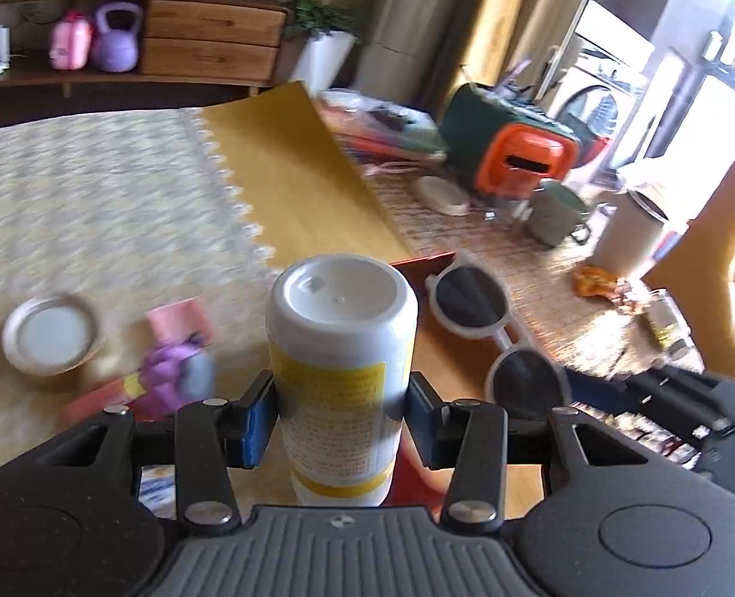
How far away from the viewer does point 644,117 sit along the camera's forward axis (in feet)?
6.996

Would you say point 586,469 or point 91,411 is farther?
point 91,411

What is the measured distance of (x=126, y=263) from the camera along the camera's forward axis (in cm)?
35.4

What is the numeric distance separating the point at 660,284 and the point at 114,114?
3.910 ft

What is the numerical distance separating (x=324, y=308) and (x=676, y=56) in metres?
2.846

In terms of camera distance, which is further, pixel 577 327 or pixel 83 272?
pixel 577 327

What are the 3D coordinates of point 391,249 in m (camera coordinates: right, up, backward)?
(0.027, 0.054, -0.493)

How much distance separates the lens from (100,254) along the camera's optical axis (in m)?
0.349

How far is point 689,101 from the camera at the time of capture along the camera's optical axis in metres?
2.157

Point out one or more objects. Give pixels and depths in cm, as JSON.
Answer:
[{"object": "cream tablecloth", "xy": [44, 197], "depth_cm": 36.8}, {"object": "white canister", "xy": [628, 232], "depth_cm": 57.2}, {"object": "pink card", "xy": [181, 321], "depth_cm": 32.8}, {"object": "round metal lid", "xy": [50, 332], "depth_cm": 26.2}, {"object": "yellow label", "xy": [336, 388], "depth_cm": 11.0}, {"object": "purple toy", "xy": [167, 367], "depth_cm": 25.3}]

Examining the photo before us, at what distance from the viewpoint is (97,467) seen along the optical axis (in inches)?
2.62

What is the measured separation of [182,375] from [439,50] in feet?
5.631

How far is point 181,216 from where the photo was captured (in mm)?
418

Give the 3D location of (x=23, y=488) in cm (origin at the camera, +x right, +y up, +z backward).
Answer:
(-5.6, -3.3, -5.4)

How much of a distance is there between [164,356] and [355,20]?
5.621ft

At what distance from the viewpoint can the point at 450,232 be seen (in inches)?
22.21

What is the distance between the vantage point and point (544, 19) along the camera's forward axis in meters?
1.374

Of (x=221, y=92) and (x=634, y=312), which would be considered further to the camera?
(x=221, y=92)
